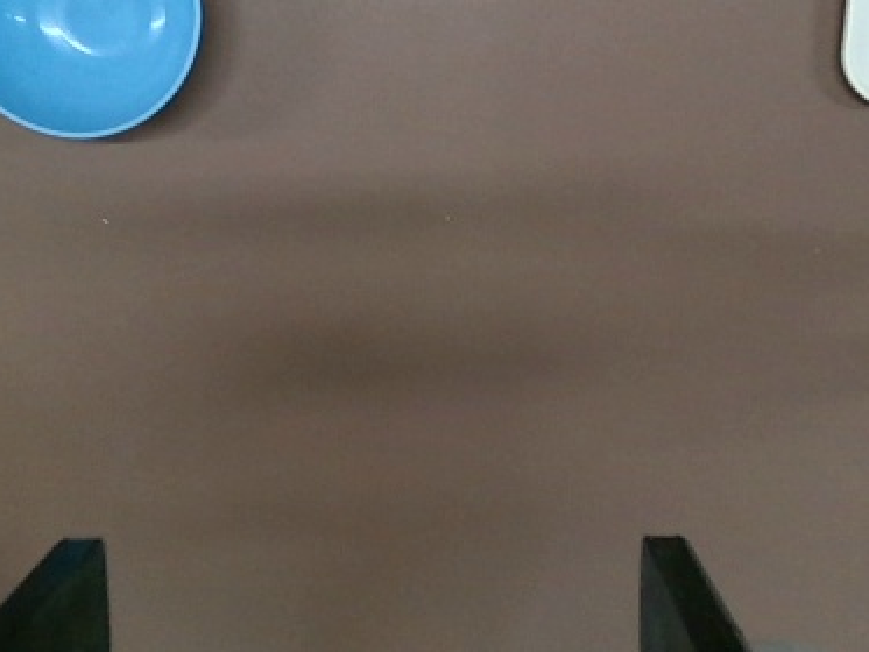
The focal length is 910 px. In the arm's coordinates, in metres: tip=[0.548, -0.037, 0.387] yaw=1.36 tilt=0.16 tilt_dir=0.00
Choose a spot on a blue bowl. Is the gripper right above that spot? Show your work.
Blue bowl: pixel (71, 8)
Spot straight below the gripper: (393, 159)
Gap right in the image ~ -0.177 m
Gap up in the image ~ 0.093 m
Image right, in the arm's axes = (cos(yaw), sin(yaw)) = (cos(1.36), sin(1.36)) = (0.209, 0.978)
Image up, in the arm's axes = (-sin(yaw), cos(yaw)) = (-0.978, 0.209)
Move = gap right * image right + gap up * image up = -0.177 * (0.209, 0.978) + 0.093 * (-0.978, 0.209) = (-0.128, -0.154) m
Goal = tip + move = (0.548, -0.037) + (-0.128, -0.154) = (0.420, -0.191) m
Length of the move = sqrt((-0.128)**2 + (-0.154)**2) = 0.200 m
Lined up (within 0.02 m)? 0.200 >= 0.02, so no
